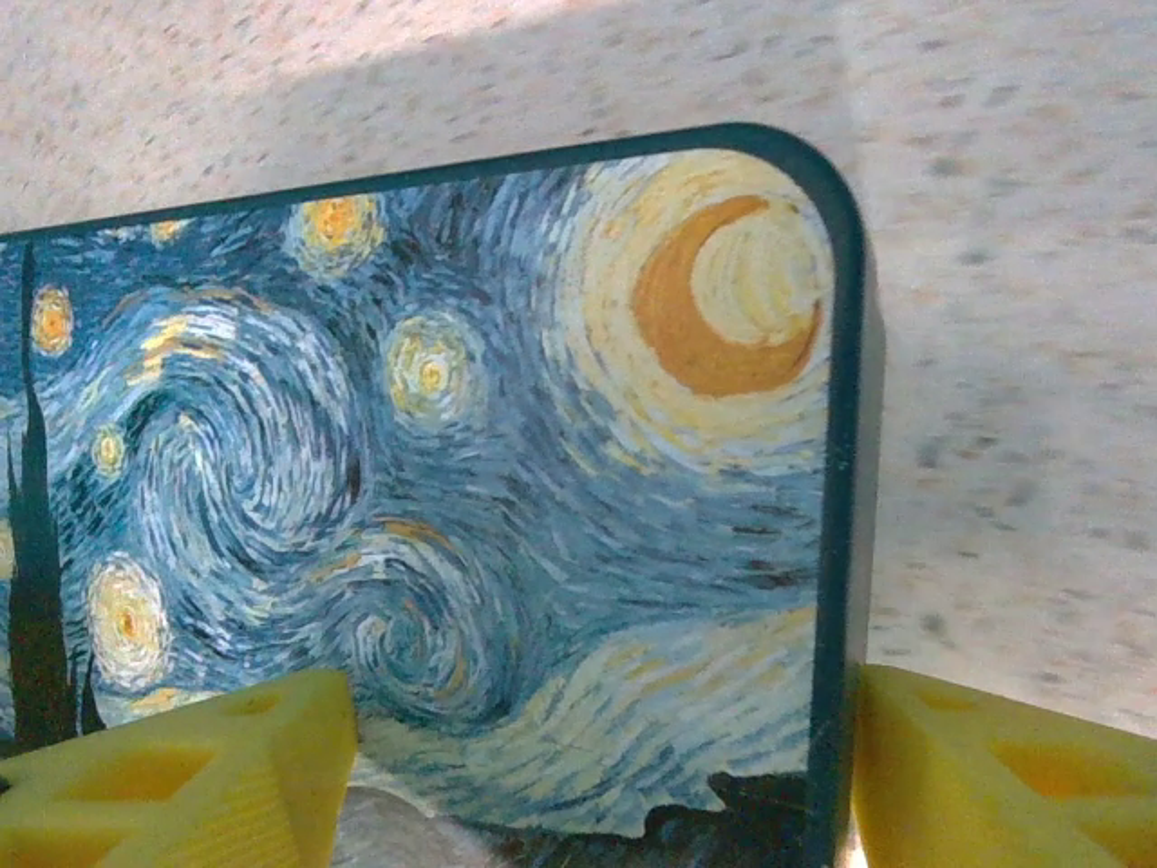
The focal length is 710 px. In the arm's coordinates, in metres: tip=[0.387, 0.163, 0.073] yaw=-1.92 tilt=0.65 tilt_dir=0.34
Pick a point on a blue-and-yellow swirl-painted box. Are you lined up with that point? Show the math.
Blue-and-yellow swirl-painted box: at (496, 438)
Spot straight below the gripper: (591, 704)
Error right in the image ≈ -0.004 m
Error up in the image ≈ 0.036 m
Image right, in the arm's axes = (cos(yaw), sin(yaw)) = (cos(-1.92), sin(-1.92)) = (-0.342, -0.940)
Image up, in the arm's axes = (-sin(yaw), cos(yaw)) = (0.940, -0.342)
Move = error right × image right + error up × image up = -0.004 × (-0.342, -0.940) + 0.036 × (0.940, -0.342) = (0.035, -0.009) m
New position = tip + move = (0.387, 0.163) + (0.035, -0.009) = (0.422, 0.154) m
Distance to move = √(0.035² + (-0.009)²) = 0.036 m
Lined up (within 0.02 m)? 0.036 ≥ 0.02, so no
